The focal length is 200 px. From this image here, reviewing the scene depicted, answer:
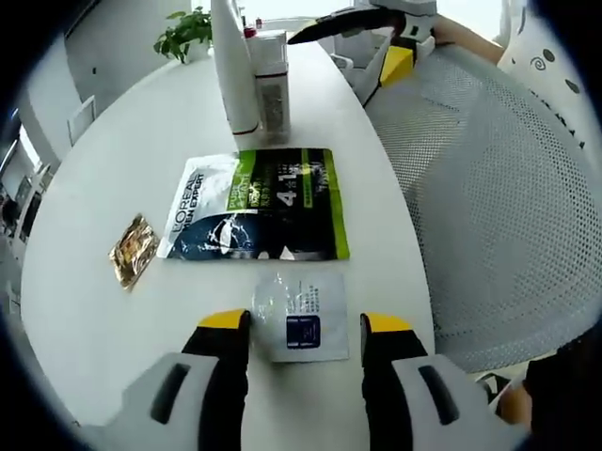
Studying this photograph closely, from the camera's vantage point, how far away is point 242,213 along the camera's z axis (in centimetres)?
15.5

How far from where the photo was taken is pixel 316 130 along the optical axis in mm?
220

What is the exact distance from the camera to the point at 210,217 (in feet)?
0.506

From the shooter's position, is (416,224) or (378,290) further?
(416,224)

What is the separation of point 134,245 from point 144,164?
0.434 feet

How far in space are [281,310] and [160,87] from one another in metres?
0.777

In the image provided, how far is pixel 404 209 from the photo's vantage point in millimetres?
165

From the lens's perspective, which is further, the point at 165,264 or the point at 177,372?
the point at 165,264

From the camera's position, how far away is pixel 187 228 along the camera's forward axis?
15.0 centimetres

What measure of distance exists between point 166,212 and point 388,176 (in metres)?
0.224

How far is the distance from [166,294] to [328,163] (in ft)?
0.619

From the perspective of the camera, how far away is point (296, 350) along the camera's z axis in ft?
0.359

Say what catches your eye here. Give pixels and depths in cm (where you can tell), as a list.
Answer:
- white table (113, 141)
- dark packet (260, 205): 15.9 cm
- small sachet (301, 318): 12.1 cm

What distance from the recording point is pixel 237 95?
0.432 ft

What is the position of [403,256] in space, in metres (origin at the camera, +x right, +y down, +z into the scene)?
(0.077, 0.024, 0.143)

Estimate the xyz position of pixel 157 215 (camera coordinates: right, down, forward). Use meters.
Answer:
(-0.147, -0.009, 0.159)

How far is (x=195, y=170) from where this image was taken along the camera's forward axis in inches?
7.31

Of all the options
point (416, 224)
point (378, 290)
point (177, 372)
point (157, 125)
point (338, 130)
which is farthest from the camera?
point (157, 125)
